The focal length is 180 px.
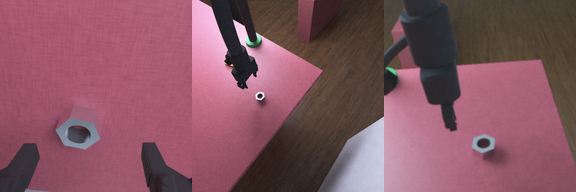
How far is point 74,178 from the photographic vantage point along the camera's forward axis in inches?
10.00

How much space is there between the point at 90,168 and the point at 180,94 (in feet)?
0.49

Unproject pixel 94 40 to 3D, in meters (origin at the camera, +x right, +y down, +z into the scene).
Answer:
(-0.001, -0.045, 0.144)

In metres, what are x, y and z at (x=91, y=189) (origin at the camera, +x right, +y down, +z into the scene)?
(-0.007, 0.140, 0.267)

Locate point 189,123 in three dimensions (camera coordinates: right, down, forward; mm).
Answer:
(100, 29, 185)

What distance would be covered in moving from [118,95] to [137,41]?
0.179 feet

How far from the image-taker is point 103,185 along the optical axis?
0.851 ft

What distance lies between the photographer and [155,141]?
0.664 feet

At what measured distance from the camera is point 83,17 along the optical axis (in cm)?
13.5

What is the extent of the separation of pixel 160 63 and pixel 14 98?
144 millimetres

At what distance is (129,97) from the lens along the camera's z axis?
0.563 feet

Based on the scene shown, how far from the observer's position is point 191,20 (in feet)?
0.43

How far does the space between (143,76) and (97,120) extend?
6.4 centimetres

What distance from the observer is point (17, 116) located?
19.6 cm

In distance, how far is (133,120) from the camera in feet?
0.62

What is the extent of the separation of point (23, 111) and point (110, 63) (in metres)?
0.10

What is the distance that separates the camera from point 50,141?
0.21m
